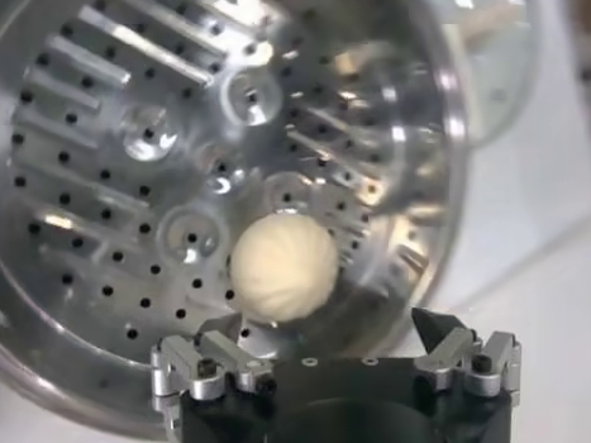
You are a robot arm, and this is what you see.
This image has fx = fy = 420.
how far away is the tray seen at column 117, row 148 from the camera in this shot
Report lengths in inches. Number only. 10.4
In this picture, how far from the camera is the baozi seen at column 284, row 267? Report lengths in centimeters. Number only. 26.4
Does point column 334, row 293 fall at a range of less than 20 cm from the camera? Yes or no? No.
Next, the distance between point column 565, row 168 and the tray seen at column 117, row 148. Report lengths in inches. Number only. 24.1
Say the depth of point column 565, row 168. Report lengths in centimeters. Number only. 60.1
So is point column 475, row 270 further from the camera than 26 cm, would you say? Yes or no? Yes.
